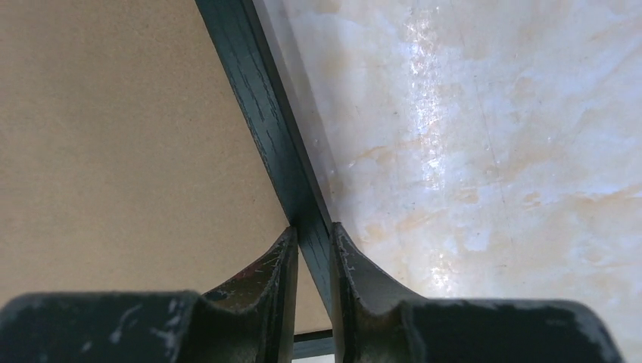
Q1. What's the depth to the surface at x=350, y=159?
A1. I'd say 14.2 cm.

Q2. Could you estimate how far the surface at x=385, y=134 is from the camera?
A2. I'd estimate 13.6 cm.

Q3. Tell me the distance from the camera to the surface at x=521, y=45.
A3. Depth: 11.7 cm.

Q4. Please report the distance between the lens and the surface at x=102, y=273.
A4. About 17.8 cm.

